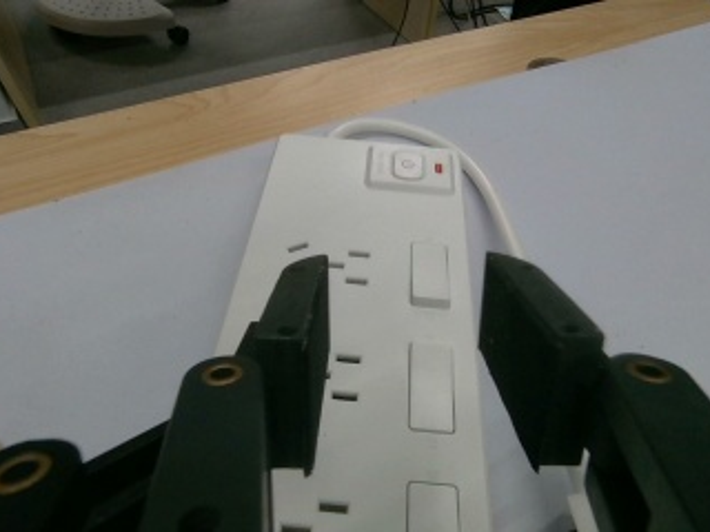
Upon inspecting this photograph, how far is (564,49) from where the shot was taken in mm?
387

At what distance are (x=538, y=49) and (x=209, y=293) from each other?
13.24 inches

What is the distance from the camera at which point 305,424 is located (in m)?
0.078

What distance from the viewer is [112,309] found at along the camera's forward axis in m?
0.191

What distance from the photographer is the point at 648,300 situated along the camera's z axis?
207mm

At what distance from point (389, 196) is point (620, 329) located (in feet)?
0.361

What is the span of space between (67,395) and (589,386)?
16.8cm

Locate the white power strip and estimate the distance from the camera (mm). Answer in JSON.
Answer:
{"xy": [358, 333], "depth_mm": 160}

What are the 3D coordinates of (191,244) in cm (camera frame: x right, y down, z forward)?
(-7.2, -0.9, 21.3)

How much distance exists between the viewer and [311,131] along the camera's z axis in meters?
0.272

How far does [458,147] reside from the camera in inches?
10.09

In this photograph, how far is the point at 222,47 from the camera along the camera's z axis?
5.265 feet

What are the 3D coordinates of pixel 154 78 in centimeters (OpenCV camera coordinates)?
(-61.5, -57.4, 147.0)

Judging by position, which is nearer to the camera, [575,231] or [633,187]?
[575,231]

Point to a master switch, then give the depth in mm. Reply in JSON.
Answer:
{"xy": [409, 169], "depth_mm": 211}

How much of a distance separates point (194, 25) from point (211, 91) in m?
1.619

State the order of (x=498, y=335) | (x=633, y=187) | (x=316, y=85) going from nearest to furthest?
(x=498, y=335) < (x=633, y=187) < (x=316, y=85)

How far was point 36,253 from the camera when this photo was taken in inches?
8.14

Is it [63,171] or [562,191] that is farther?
[63,171]
